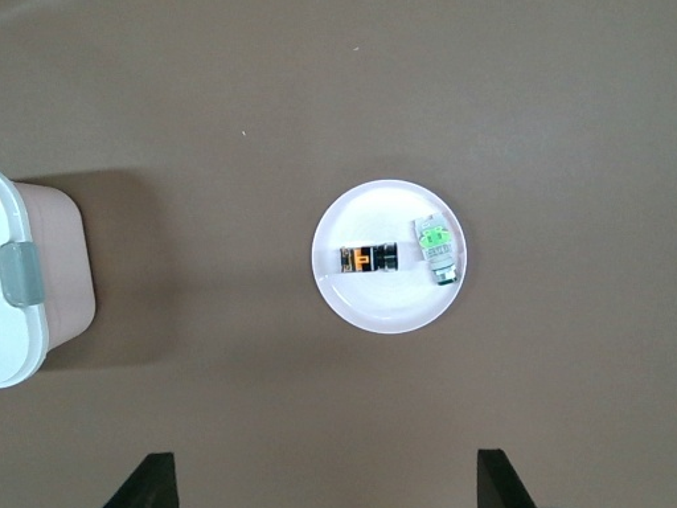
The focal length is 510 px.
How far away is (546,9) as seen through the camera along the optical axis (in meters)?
0.566

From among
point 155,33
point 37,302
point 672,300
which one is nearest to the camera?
point 37,302

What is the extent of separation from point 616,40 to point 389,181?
11.58 inches

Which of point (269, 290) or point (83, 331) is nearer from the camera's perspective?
point (269, 290)

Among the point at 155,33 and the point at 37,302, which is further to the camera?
the point at 155,33

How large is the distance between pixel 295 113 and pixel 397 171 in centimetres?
13.9

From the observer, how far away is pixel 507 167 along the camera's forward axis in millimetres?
589

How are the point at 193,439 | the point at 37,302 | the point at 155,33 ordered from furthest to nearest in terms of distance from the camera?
1. the point at 193,439
2. the point at 155,33
3. the point at 37,302

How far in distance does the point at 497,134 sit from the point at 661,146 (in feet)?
0.601

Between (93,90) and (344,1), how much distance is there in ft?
1.068

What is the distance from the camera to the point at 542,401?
61.2 centimetres

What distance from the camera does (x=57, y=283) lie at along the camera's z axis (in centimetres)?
57.8

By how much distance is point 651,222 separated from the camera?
0.573 meters

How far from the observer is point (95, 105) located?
0.650m

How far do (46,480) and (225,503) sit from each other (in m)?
0.261

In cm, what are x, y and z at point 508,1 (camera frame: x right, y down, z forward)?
(19.0, -28.1, 57.0)

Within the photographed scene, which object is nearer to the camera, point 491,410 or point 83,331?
point 491,410

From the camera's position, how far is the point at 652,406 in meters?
0.594

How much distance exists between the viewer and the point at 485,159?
59.1 cm

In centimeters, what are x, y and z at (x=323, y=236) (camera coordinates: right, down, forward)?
(-1.8, -2.1, 61.3)

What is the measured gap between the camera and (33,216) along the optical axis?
0.550m

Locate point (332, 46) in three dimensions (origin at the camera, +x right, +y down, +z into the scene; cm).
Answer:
(-0.6, -24.0, 60.3)

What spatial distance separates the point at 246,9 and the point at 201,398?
486mm
